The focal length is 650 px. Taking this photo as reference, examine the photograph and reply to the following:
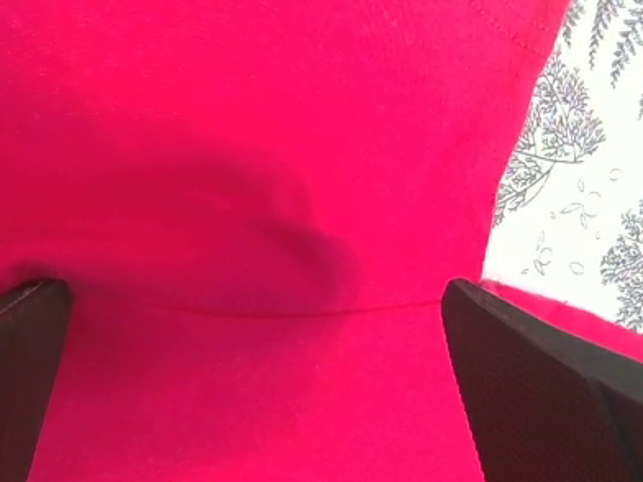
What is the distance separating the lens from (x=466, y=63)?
188mm

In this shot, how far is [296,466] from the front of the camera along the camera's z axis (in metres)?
0.19

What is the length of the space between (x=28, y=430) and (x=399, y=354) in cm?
11.1

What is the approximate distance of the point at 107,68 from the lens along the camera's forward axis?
0.14m

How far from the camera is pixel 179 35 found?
0.474ft

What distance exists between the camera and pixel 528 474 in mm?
107

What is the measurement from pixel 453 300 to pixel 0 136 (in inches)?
4.11

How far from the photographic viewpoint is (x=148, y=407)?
0.538 ft

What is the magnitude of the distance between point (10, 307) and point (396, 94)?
4.46 inches

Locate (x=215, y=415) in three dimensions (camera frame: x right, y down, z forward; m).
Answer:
(-0.029, 0.047, 0.174)

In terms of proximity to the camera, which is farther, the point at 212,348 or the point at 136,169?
the point at 212,348

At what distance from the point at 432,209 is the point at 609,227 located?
81mm

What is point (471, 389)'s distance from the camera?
0.13 meters

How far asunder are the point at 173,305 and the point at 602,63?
0.16 metres

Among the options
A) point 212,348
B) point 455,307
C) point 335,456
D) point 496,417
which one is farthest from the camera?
point 335,456

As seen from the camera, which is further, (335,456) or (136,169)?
(335,456)

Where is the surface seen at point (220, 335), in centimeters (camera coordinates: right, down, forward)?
(-2.7, 2.5, 17.2)

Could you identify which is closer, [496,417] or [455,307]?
[496,417]

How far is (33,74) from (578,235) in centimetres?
18.2

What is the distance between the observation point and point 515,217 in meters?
0.21

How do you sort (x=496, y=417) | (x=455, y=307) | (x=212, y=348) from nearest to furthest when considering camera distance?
(x=496, y=417)
(x=455, y=307)
(x=212, y=348)

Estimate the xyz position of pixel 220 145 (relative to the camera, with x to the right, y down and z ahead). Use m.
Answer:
(-0.024, -0.023, 0.152)

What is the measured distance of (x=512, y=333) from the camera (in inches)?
4.43
